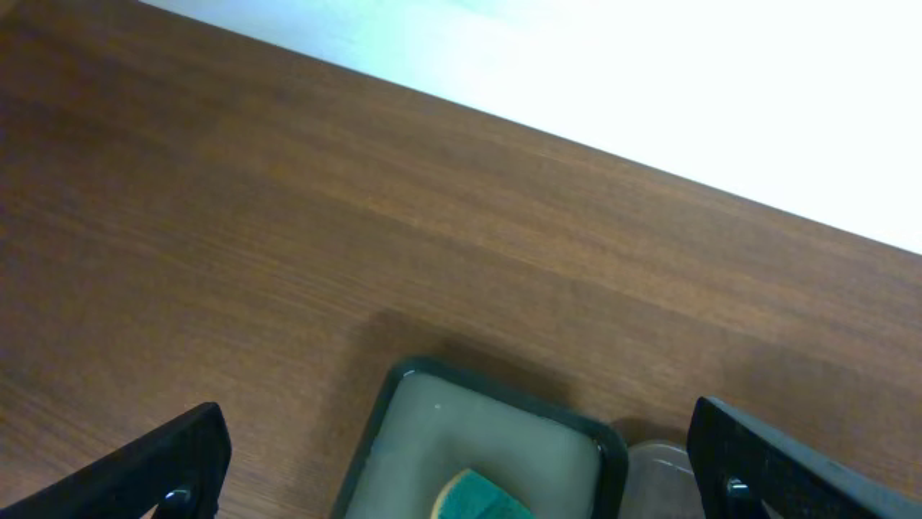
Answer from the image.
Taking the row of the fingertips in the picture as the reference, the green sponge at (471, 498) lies below it.
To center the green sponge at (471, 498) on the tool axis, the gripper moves 0.7cm right and 22.3cm down.
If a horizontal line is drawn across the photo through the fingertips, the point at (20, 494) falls below it.
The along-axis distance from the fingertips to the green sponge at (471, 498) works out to 15.1cm.
